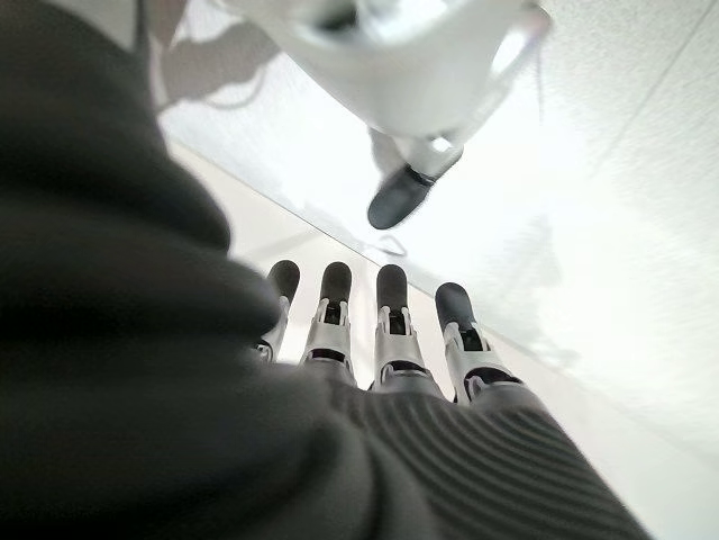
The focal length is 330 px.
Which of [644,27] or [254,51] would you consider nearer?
[644,27]

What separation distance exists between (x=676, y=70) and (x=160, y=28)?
2.524 ft

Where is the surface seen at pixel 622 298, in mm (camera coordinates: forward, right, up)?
(522, 461, -40)

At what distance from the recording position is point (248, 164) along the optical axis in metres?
0.607

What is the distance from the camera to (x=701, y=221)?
464 millimetres

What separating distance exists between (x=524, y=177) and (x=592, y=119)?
10.6 centimetres

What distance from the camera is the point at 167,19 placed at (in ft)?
1.862

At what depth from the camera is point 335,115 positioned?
0.543 m

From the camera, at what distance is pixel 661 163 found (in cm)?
45.2

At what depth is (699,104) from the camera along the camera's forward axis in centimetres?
40.5

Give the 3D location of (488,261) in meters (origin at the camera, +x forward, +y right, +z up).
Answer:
(0.564, 0.266, 0.020)

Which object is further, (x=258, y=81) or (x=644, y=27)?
(x=258, y=81)

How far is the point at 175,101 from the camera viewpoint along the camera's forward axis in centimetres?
61.0

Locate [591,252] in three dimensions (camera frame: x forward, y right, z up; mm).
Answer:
(519, 408, 32)

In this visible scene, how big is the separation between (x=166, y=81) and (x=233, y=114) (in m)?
0.144

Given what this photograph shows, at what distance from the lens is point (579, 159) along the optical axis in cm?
48.2

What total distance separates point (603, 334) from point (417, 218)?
14.11 inches

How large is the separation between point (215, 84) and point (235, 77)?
1.59 inches

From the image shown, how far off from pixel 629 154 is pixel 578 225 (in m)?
0.113

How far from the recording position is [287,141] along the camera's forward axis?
0.573m
